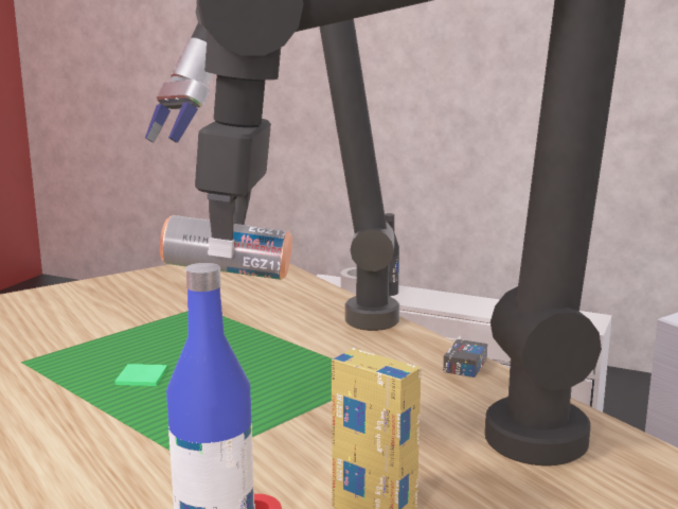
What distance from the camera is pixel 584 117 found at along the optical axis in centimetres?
91.6

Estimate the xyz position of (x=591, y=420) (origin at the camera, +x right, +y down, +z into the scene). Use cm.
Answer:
(33.1, 21.7, 111.6)

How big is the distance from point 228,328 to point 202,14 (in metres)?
0.73

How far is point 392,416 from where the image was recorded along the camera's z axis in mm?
846

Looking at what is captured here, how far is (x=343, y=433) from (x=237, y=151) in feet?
1.02

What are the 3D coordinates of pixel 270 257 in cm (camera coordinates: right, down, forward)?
(-7.1, 0.3, 89.4)

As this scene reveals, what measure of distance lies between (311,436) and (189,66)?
65.8 cm

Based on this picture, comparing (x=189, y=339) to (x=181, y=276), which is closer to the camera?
(x=189, y=339)

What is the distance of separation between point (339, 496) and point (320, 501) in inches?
1.28

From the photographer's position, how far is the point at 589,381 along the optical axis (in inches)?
85.39

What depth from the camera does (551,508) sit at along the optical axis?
923 millimetres

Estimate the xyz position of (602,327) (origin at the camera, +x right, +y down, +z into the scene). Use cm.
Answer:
(67.7, 18.7, 218.9)

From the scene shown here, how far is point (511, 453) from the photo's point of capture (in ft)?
3.33

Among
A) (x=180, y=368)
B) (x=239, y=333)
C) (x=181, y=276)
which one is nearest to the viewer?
(x=180, y=368)

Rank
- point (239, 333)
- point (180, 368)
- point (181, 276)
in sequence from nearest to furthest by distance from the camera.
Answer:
point (180, 368) < point (239, 333) < point (181, 276)

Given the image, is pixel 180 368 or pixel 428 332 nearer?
pixel 180 368

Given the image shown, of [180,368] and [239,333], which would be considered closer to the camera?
[180,368]

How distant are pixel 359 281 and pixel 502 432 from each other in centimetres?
46.8

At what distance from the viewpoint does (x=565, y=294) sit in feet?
3.19

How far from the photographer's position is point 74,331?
1.42 meters

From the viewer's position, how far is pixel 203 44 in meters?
1.41

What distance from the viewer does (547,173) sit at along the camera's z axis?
3.100ft

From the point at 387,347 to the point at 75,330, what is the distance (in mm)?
519
